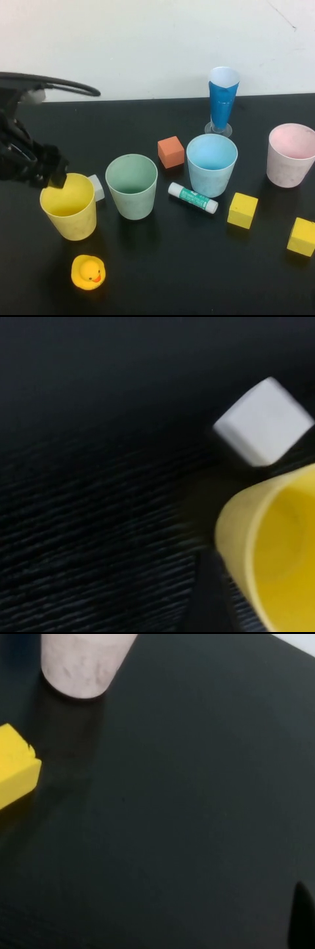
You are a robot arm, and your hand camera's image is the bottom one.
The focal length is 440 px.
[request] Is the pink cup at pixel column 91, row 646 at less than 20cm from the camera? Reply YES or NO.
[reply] NO.
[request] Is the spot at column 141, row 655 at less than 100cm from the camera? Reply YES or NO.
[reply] YES.
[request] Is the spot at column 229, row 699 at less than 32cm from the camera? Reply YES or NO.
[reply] NO.
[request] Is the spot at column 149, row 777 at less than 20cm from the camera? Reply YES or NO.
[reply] NO.
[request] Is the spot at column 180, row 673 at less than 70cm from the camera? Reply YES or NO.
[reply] YES.
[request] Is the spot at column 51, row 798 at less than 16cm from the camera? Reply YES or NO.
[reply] NO.
